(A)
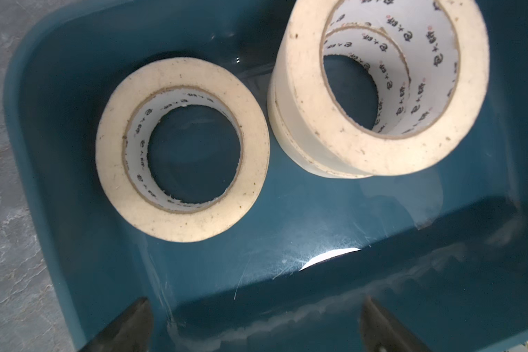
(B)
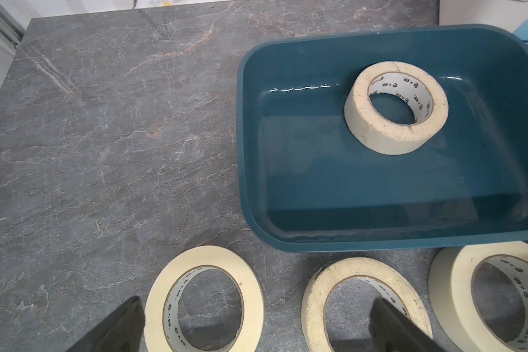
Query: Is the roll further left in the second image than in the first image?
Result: no
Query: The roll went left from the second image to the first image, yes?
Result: yes
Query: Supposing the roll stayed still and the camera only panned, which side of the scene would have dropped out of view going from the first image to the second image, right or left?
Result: right
